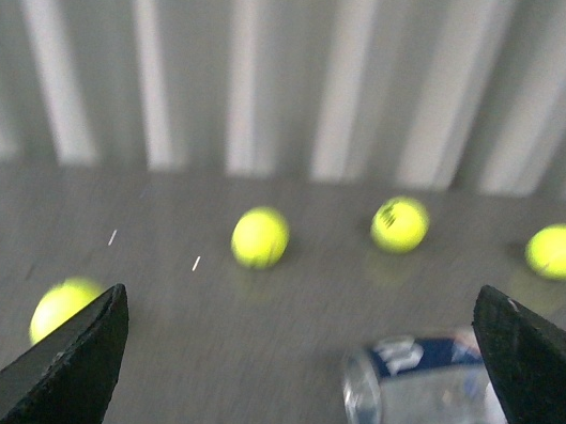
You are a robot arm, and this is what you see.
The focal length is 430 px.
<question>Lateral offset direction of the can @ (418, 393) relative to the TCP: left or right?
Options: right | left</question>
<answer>right</answer>
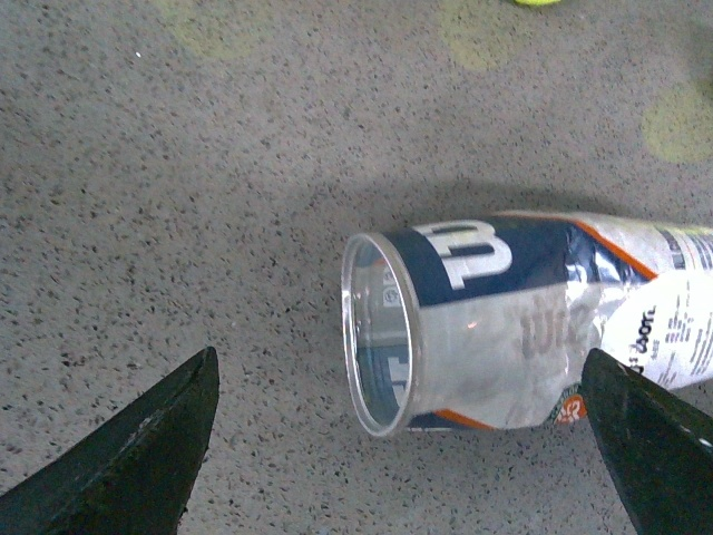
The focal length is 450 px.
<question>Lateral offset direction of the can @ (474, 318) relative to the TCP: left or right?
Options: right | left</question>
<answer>right</answer>
